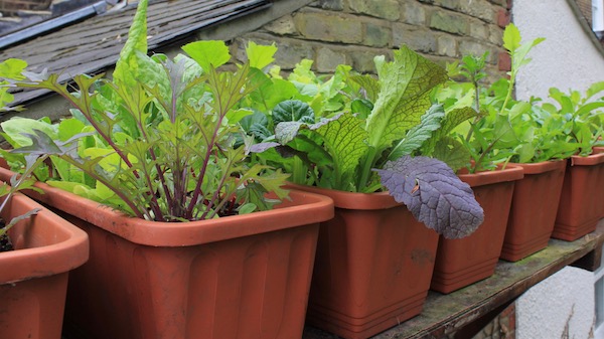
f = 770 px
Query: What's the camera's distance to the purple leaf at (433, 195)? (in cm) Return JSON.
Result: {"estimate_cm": 99.1}
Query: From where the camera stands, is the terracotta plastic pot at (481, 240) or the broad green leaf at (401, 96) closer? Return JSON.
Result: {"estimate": "broad green leaf"}
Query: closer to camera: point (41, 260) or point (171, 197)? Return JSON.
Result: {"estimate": "point (41, 260)"}
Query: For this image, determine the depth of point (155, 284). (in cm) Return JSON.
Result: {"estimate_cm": 90.3}
